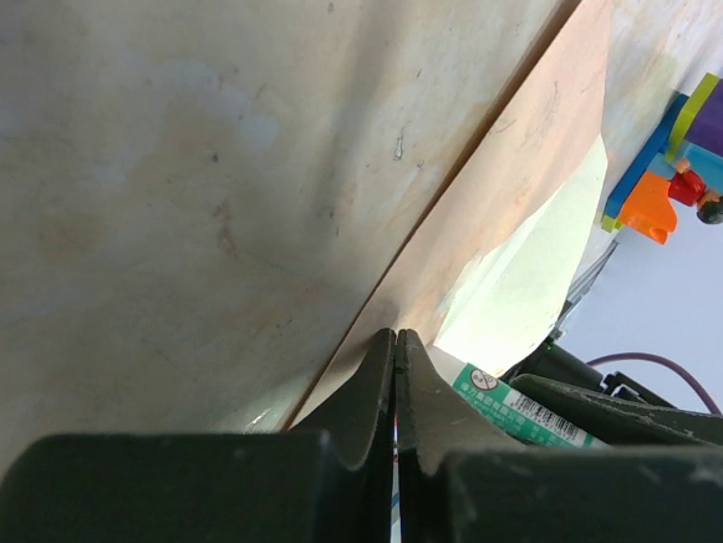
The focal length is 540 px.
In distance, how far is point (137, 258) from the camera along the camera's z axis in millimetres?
65

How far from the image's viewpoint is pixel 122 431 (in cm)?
8.3

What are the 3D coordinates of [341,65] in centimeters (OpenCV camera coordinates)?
(-0.3, -2.8, 7.3)

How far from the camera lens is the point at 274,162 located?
0.242ft

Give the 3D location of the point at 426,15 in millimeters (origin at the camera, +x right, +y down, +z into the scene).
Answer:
(10, -39, 82)

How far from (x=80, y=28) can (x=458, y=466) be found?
0.150ft

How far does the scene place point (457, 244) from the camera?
0.15 m

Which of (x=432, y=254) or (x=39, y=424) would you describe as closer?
(x=39, y=424)

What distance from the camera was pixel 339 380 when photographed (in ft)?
0.47

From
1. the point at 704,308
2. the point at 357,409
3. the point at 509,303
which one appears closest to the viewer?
the point at 357,409

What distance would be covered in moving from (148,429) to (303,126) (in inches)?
2.08

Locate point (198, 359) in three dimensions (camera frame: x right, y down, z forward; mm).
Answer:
(-26, 14, 86)

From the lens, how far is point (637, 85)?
0.23 metres

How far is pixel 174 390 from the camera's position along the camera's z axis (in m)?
0.09

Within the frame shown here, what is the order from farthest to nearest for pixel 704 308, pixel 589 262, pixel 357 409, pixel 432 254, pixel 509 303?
pixel 704 308
pixel 589 262
pixel 509 303
pixel 432 254
pixel 357 409

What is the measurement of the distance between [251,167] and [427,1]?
0.04 metres

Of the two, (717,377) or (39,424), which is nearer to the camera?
(39,424)

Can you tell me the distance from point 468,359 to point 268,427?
137 mm

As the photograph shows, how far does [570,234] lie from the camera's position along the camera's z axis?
243 millimetres

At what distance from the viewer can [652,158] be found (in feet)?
1.21

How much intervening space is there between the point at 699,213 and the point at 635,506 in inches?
16.00

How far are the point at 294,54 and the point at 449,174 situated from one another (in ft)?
0.21

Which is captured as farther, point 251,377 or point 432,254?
point 432,254
